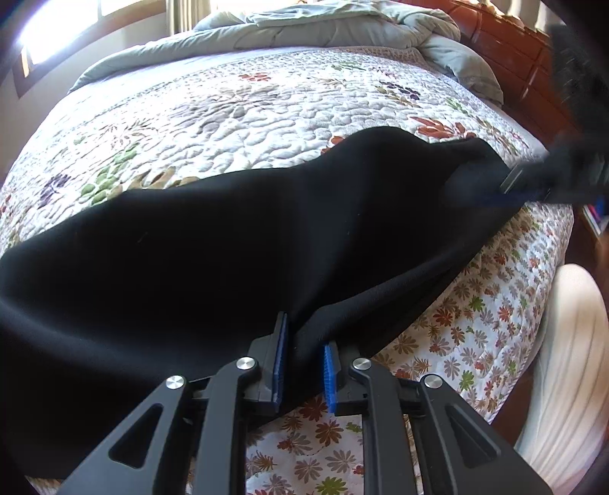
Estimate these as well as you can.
Measure the straight-line distance from the white quilt @ [244, 114] to the black pants @ [236, 244].
=> Approximately 19.0 cm
Measure the straight-line distance from pixel [342, 455] to pixel [376, 272].
=> Approximately 10.1 cm
Measure the straight-line distance from pixel [474, 244] to pixel [132, 392].
=> Approximately 23.6 cm
Measure the straight-line distance from pixel [456, 187] to pixel [342, 357].
=> Approximately 17.0 cm
Is the black pants @ [236, 244] more distant from the camera than 9 cm?
=> Yep
Report the depth value at pixel [399, 97].
=> Approximately 30.4 cm
I'd like the distance from the camera to the white quilt @ [244, 114].
=> Approximately 22.5 cm
